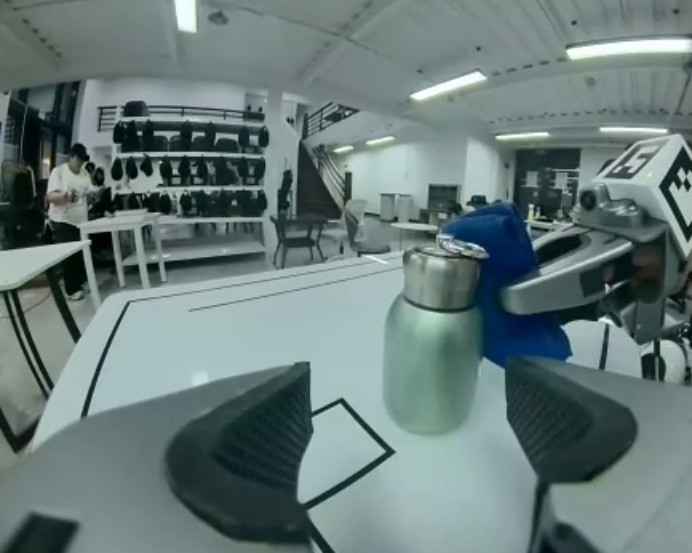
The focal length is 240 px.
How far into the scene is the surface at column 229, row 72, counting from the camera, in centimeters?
279.7 cm
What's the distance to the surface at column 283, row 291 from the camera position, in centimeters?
43.6 cm
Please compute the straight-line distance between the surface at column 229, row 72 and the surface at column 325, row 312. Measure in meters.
4.236 m
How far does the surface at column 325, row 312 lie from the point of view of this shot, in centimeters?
36.7 cm
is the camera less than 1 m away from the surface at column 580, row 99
No
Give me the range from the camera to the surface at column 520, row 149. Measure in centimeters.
397.9 cm
